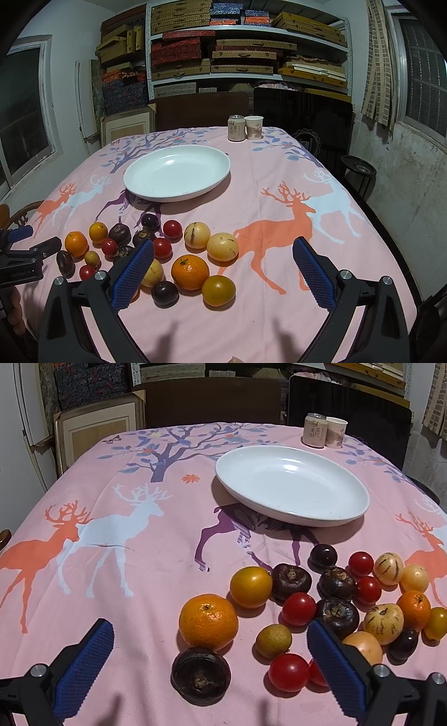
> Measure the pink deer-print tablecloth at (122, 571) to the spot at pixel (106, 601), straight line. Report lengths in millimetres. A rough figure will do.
roughly 39 mm
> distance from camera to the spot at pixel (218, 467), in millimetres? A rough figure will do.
That's 358 mm.
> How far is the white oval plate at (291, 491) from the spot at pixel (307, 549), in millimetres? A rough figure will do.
Somewhere around 133 mm.
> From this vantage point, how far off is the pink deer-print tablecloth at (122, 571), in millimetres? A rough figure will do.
It's roughly 237 mm from the lens.
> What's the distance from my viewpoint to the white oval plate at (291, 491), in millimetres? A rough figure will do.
About 371 mm.
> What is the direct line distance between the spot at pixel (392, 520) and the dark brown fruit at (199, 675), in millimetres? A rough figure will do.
I get 390 mm.
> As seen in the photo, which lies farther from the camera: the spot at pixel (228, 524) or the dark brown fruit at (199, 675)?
The spot at pixel (228, 524) is further away.
